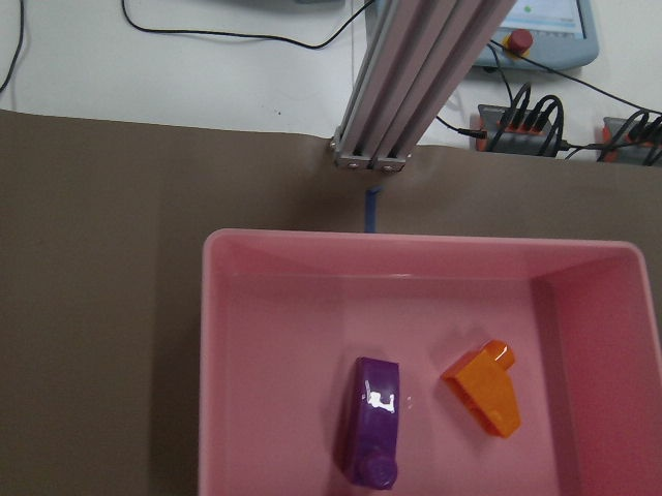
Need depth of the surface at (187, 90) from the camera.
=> It's 562 mm away.
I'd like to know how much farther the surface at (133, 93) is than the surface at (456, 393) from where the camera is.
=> I'd say 143 mm.
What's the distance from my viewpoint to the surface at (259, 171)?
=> The depth is 438 mm.
